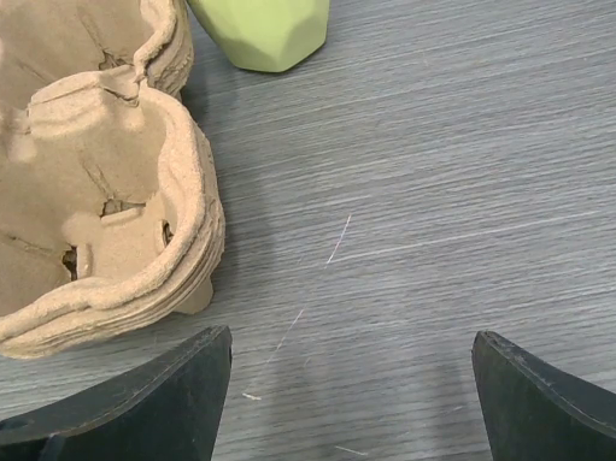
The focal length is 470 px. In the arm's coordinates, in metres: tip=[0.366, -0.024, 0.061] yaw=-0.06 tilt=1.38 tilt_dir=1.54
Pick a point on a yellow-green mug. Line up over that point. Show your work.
Yellow-green mug: at (263, 35)
Spot straight below the gripper: (366, 388)
Gap right in the picture ≈ -0.050 m
Gap up in the picture ≈ 0.180 m
Picture right, in the arm's axes = (cos(yaw), sin(yaw)) = (cos(-0.06), sin(-0.06)) = (0.998, -0.060)
Picture up, in the arm's axes = (-sin(yaw), cos(yaw)) = (0.060, 0.998)
Move = gap right × picture right + gap up × picture up = -0.050 × (0.998, -0.060) + 0.180 × (0.060, 0.998) = (-0.039, 0.183) m
Goal = tip + move = (0.366, -0.024) + (-0.039, 0.183) = (0.327, 0.159) m
Distance to move = √((-0.039)² + 0.183²) = 0.187 m
Lined up before moving (within 0.02 m)? 0.187 ≥ 0.02, so no
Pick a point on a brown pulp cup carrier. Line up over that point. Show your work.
Brown pulp cup carrier: at (97, 216)
Spot straight below the gripper: (366, 388)
Gap right in the picture ≈ -0.124 m
Gap up in the picture ≈ 0.079 m
Picture right, in the arm's axes = (cos(yaw), sin(yaw)) = (cos(-0.06), sin(-0.06)) = (0.998, -0.060)
Picture up, in the arm's axes = (-sin(yaw), cos(yaw)) = (0.060, 0.998)
Move = gap right × picture right + gap up × picture up = -0.124 × (0.998, -0.060) + 0.079 × (0.060, 0.998) = (-0.119, 0.086) m
Goal = tip + move = (0.366, -0.024) + (-0.119, 0.086) = (0.247, 0.062) m
Distance to move = √((-0.119)² + 0.086²) = 0.147 m
Lined up before moving (within 0.02 m)? 0.147 ≥ 0.02, so no
